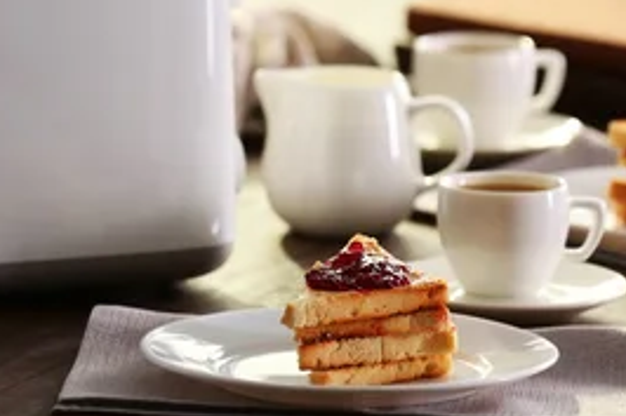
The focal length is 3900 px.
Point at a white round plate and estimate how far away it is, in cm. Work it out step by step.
Pixel: (278, 374)
Endpoints: (142, 351), (551, 365)
Span in pixels = √((551 - 142)² + (365 - 351)²) = 409 px
Physical span ≈ 20.7 cm
Distance = focal length · physical span / span in pixels = 3900 · 20.7 / 409 = 197.4 cm
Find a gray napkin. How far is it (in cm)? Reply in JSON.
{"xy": [533, 405], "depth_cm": 193.0}
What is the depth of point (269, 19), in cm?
268.2
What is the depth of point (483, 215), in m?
2.106
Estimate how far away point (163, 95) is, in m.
2.117
